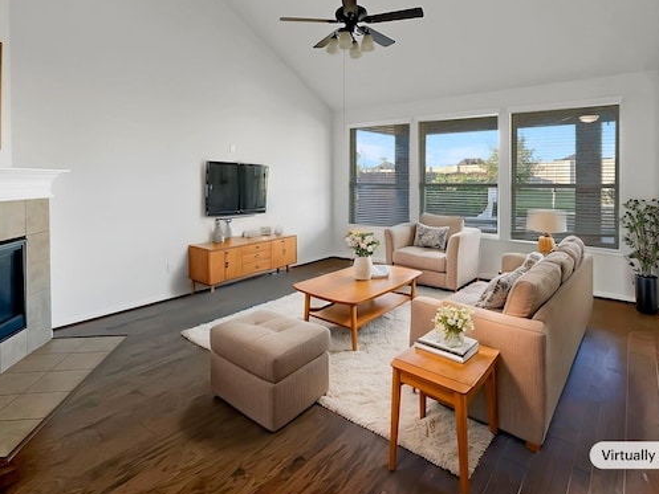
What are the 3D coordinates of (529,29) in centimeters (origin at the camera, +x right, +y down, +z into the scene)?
(220, -240, 415)

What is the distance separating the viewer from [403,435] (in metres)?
2.15

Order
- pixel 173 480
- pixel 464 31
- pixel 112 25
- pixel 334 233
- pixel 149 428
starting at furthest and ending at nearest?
1. pixel 334 233
2. pixel 464 31
3. pixel 112 25
4. pixel 149 428
5. pixel 173 480

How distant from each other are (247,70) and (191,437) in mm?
4780

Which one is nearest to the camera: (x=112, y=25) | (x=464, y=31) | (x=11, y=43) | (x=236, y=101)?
(x=11, y=43)

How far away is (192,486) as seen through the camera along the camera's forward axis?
5.90ft

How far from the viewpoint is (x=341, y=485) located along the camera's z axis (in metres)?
1.82

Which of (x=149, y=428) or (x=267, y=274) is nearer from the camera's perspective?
(x=149, y=428)

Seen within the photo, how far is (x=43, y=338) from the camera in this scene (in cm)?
324

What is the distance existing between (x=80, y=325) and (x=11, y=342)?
809 millimetres

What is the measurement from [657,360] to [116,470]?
148 inches

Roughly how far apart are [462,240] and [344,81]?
3.15 metres

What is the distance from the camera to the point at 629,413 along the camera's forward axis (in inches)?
94.3

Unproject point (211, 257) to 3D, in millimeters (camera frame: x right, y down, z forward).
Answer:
(-1424, 119, 4558)

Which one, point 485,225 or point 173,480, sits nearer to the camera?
point 173,480

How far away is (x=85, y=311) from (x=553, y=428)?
401 centimetres

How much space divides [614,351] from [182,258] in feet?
14.6

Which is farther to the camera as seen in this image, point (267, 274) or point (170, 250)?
point (267, 274)

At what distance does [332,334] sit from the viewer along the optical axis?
3.51 m

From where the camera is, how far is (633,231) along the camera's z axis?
171 inches

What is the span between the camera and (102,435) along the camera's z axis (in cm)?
214

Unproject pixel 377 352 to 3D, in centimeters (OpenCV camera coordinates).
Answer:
(38, 85, 314)

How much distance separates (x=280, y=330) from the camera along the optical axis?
2476mm
